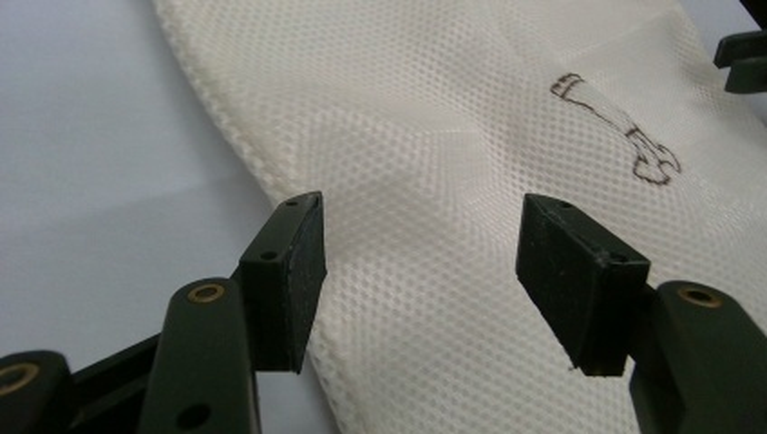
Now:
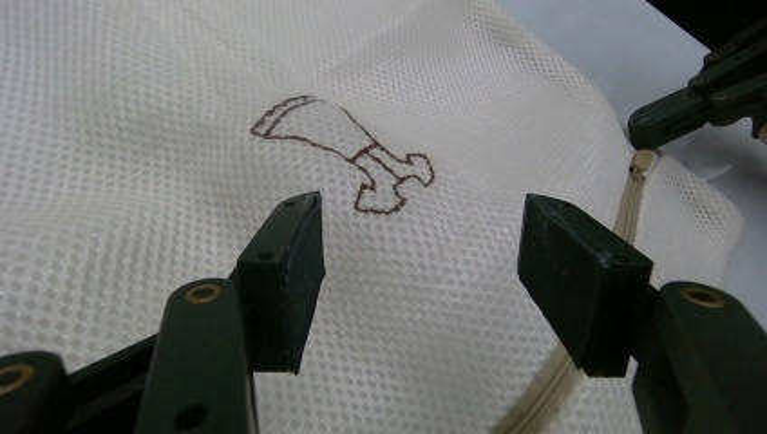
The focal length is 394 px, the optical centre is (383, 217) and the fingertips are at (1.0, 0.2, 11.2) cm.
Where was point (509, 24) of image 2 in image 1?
[700, 61]
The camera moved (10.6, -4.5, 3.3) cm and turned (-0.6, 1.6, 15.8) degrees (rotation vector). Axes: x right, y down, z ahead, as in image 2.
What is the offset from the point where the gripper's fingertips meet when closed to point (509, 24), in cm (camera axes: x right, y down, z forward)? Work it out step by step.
In image 1: (700, 61)
Lens distortion: small
With the camera's turn undone = (700, 61) rotated by (0.6, -1.6, -15.8) degrees = (630, -18)
Parallax in x = 630 − 509 = 121 px
Pixels from centre = 630 − 383 = 247 px
Depth = (focal length × move right − pixels from centre × move ahead) / parallax = (394 × 10.6 − 247 × 3.3) / 121 = (4176.4 − 815.1) / 121 = 3361.3 / 121 = 27.8 cm
Right of the camera = (x − centre x) × depth / focal length = (509 − 383) × 27.8 / 394 = 8.9 cm
Down from the camera = (y − centre y) × depth / focal length = (24 − 217) × 27.8 / 394 = -13.6 cm
Offset = (right, down, depth) − fingertips = (8.9, -13.6, 27.8) − (1.0, 0.2, 11.2) = (7.9, -13.8, 16.6) cm
Would closing now pinch that exact spot? no
